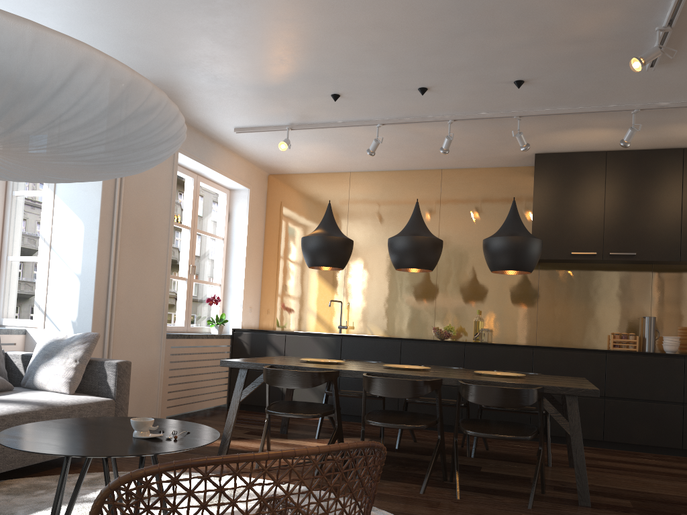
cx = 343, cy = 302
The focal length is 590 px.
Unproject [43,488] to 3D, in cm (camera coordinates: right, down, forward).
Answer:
(-160, 100, 317)

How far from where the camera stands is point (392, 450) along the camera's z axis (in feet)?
15.5

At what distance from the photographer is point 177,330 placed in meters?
5.98

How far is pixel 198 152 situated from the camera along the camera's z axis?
19.0 ft

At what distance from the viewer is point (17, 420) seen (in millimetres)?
3179

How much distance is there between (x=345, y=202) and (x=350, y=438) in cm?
297

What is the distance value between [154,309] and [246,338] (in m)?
1.42

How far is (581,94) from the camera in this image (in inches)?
174

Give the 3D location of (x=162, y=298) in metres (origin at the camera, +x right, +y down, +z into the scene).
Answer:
(-1.63, -0.04, 5.34)

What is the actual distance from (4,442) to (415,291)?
497cm

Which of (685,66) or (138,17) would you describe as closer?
(138,17)

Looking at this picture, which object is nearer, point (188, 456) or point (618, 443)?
point (188, 456)

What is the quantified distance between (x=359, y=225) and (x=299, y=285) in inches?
39.7

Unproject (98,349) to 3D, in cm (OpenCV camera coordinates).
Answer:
(-189, 37, 458)

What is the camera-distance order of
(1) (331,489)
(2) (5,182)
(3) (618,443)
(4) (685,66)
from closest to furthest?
(1) (331,489) < (4) (685,66) < (2) (5,182) < (3) (618,443)

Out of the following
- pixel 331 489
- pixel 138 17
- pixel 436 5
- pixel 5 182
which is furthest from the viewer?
pixel 5 182

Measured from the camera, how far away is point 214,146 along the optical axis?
6.07 metres

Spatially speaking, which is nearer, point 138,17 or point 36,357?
point 138,17

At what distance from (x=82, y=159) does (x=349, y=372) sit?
2372 millimetres

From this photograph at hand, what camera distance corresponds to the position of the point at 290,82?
177 inches

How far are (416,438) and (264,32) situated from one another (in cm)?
352

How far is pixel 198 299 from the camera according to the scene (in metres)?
52.4

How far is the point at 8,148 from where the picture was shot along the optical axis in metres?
1.83
